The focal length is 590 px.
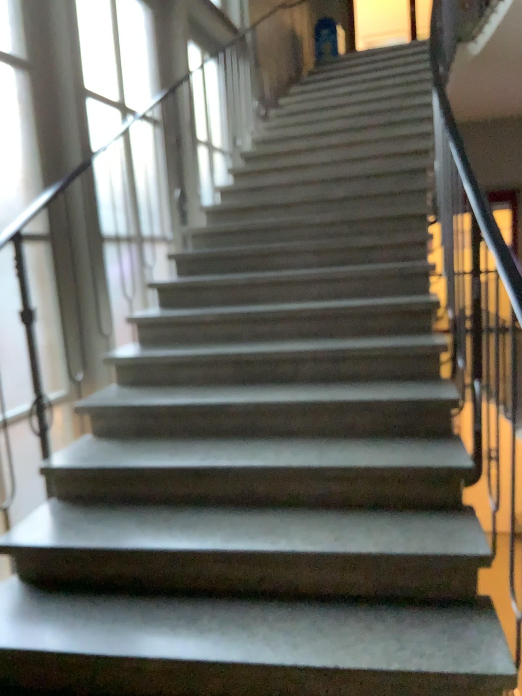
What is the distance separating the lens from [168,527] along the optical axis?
6.61 feet

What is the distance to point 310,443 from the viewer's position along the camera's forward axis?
233 cm

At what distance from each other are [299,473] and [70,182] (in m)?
2.01

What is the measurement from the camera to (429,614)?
1712mm

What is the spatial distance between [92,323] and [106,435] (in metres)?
0.79

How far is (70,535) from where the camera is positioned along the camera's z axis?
2025 mm

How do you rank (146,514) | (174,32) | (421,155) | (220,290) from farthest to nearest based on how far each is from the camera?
(174,32) > (421,155) > (220,290) > (146,514)

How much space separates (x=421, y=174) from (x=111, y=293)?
2.10 metres

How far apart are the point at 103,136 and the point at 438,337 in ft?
7.19

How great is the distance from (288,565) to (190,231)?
2789 millimetres

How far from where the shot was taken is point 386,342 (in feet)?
8.89

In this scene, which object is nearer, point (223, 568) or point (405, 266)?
point (223, 568)

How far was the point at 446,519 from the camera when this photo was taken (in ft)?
6.35

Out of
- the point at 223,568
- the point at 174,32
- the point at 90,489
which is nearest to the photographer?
the point at 223,568

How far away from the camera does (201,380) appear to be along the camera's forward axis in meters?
2.75

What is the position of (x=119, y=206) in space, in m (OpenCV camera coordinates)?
(-0.81, -0.78, 3.43)

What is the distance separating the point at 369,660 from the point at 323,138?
4246 mm

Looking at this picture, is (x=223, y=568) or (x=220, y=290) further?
(x=220, y=290)

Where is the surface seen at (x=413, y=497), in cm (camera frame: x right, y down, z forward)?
(53, 54, 205)

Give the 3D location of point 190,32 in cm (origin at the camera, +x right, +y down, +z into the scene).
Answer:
(-55, -245, 471)

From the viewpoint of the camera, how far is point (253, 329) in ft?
9.80

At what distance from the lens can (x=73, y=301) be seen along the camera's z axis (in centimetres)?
320

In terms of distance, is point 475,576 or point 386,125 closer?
point 475,576
